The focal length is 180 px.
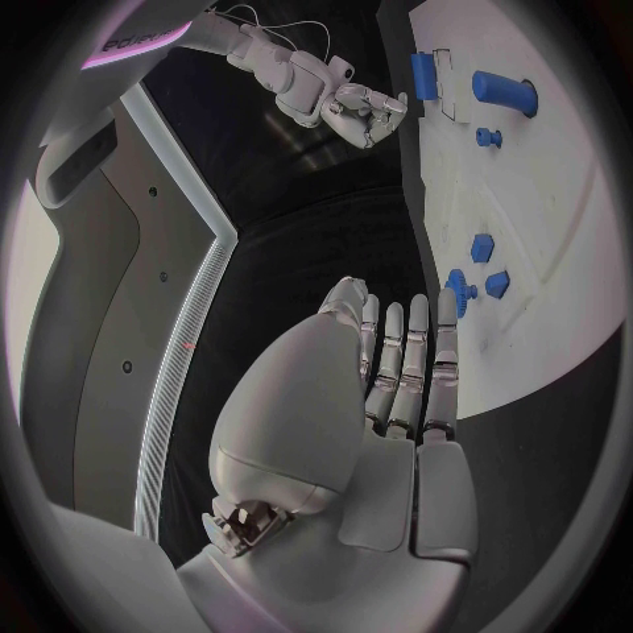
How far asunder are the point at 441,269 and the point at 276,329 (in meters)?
0.87

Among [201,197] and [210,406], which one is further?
[201,197]

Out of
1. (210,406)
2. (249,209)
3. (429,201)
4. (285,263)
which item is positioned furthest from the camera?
(249,209)

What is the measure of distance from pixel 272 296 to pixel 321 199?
30.80 inches

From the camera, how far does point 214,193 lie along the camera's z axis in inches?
56.32

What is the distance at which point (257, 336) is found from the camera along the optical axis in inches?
41.52

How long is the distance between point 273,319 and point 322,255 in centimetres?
44.1

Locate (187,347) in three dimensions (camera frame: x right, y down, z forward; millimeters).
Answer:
(-1090, 197, 1264)

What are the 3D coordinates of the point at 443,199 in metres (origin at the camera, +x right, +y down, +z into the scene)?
(0.206, -0.156, 0.228)

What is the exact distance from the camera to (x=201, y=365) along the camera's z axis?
118.0 cm

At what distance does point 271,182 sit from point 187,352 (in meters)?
1.33

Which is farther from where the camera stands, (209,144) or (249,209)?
(249,209)

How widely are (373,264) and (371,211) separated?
0.40 metres

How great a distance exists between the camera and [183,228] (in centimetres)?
120.5

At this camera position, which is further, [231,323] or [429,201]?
[231,323]

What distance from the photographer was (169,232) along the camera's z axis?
1084mm

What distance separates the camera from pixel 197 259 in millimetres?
1374

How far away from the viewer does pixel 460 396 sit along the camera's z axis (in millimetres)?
216

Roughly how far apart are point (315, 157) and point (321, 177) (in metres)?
0.14

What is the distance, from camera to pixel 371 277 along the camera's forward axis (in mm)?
884

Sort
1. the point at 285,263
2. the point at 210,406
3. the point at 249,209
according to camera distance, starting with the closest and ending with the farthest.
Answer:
the point at 210,406 < the point at 285,263 < the point at 249,209

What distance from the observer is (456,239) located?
0.21m

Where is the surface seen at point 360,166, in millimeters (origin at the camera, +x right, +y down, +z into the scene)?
(302, -862, 1086)
